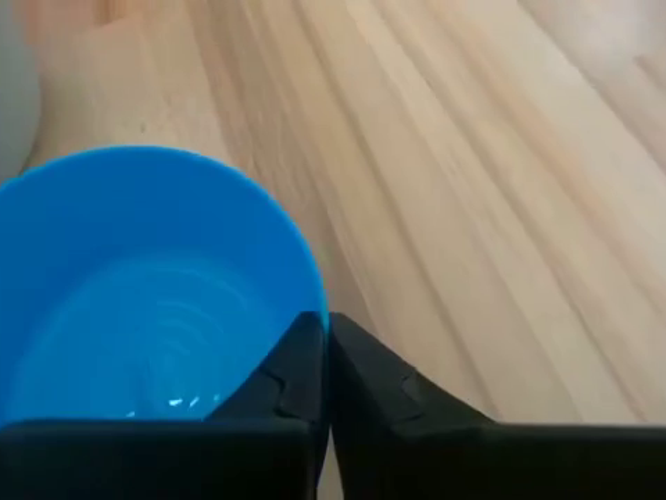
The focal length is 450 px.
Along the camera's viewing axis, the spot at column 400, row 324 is 6.0 inches out.
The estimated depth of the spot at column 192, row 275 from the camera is 5.6 inches.
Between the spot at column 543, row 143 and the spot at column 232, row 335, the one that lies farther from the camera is the spot at column 543, row 143.
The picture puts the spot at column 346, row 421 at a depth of 3.1 inches.
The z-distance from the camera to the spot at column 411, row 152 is 7.1 inches.
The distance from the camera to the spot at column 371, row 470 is 2.6 inches.
